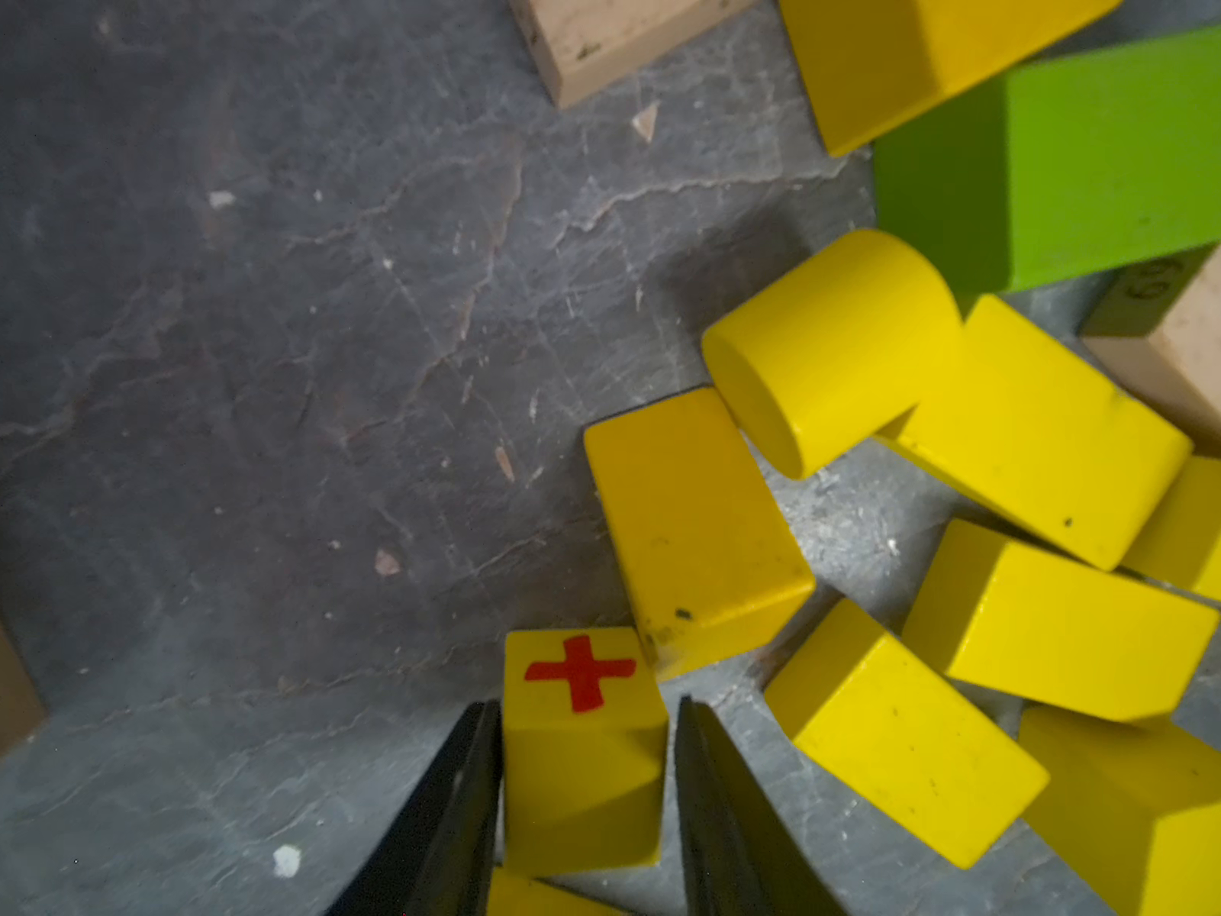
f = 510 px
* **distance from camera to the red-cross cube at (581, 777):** 8.7 cm.
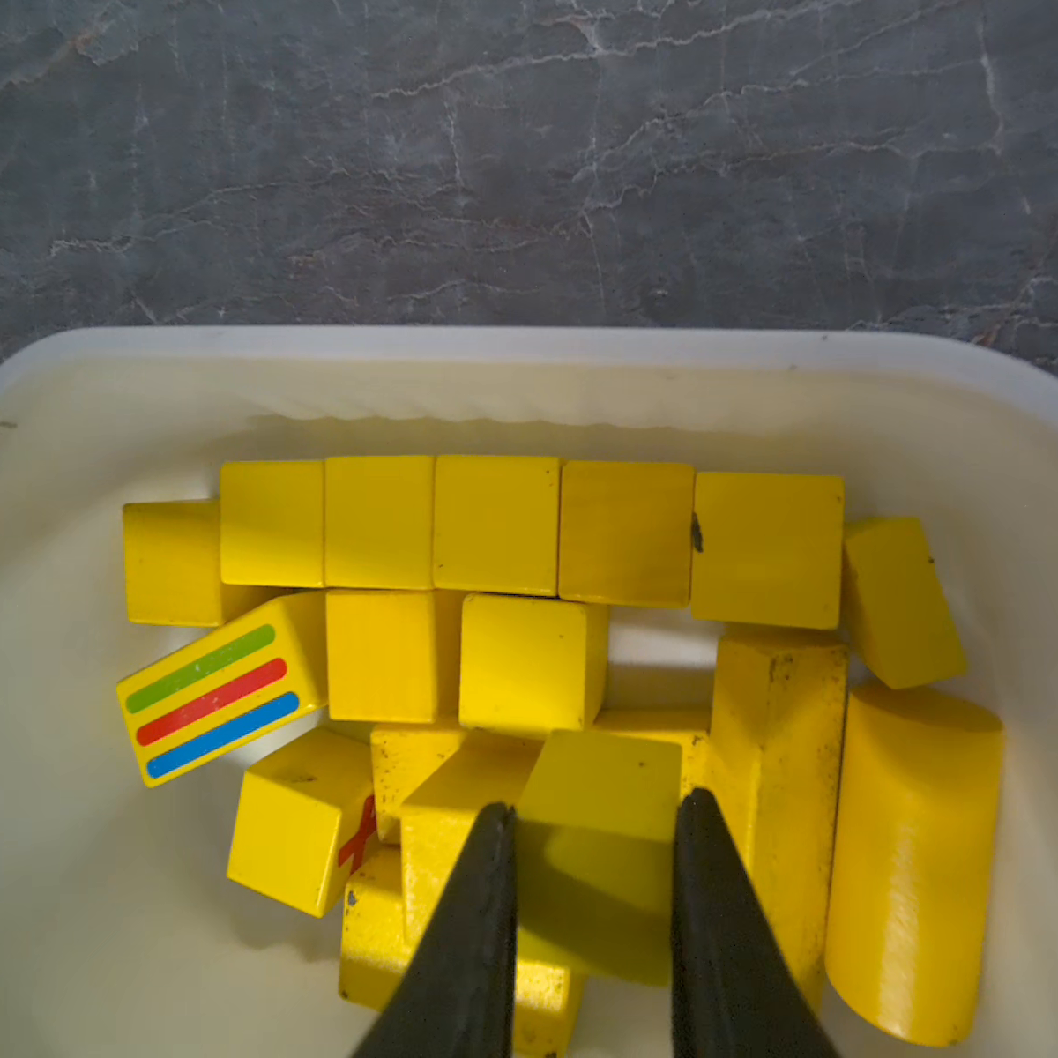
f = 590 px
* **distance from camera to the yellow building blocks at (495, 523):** 14.1 cm.
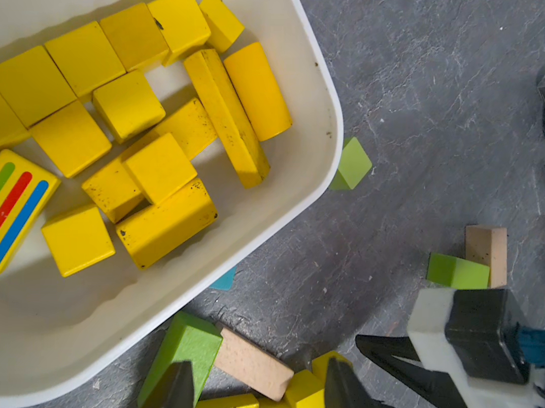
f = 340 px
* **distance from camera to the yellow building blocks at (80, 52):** 18.5 cm.
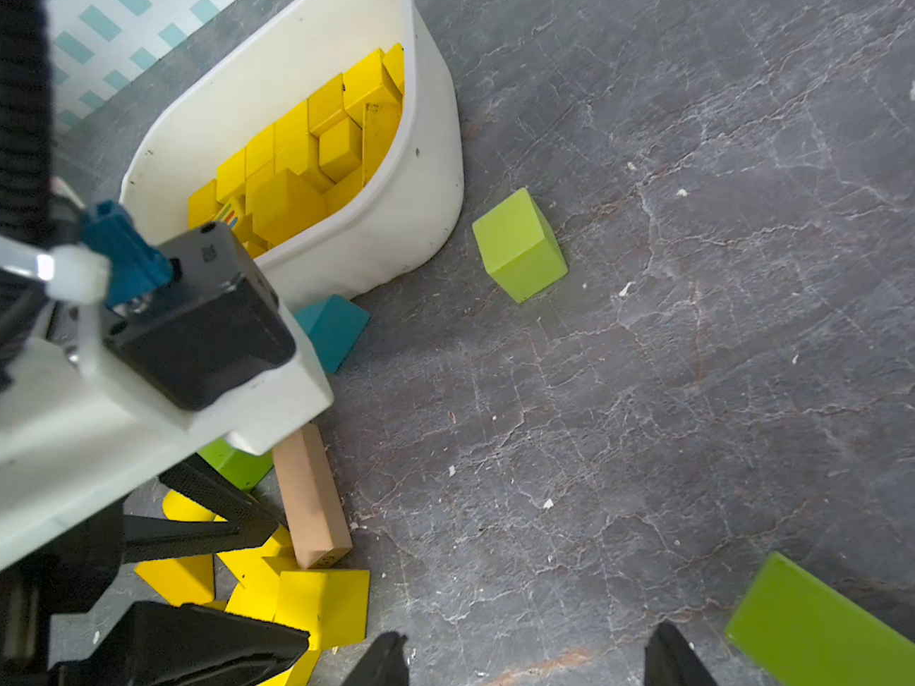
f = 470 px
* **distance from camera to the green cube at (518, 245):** 20.8 cm.
